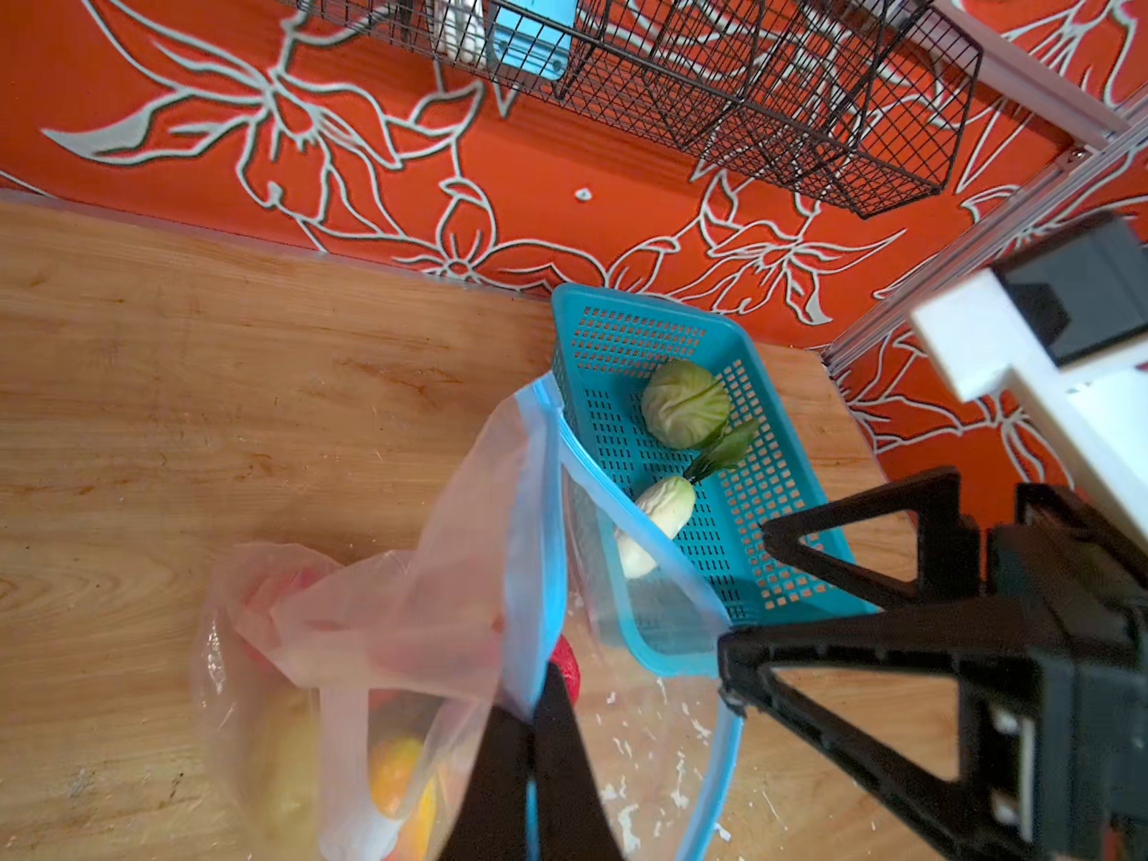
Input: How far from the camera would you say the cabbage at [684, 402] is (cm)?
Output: I'd say 52.9 centimeters.
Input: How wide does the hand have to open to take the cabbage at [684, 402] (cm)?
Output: It measures about 9.5 centimeters.
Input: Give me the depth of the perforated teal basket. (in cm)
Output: Somewhere near 55.8 centimeters.
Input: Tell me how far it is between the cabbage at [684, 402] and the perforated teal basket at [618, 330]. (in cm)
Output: It comes to 10.7 centimeters.
